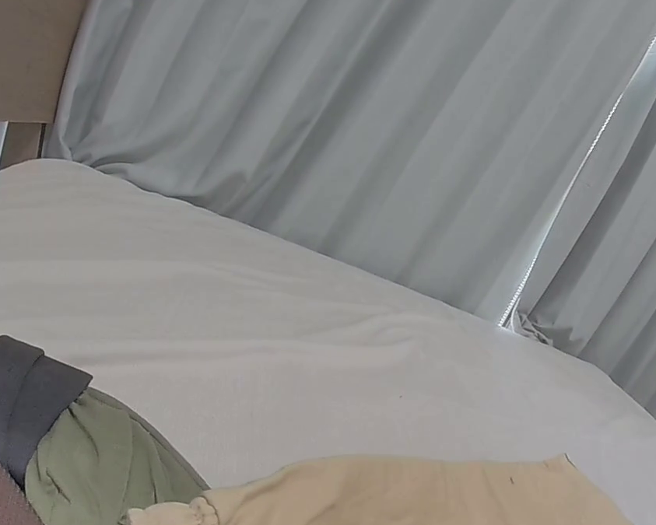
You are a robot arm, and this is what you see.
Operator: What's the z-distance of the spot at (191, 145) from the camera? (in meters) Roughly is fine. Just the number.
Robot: 1.06
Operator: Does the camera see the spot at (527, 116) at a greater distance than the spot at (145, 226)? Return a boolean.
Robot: True
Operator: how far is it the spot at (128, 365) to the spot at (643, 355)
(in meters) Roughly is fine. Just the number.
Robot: 1.87
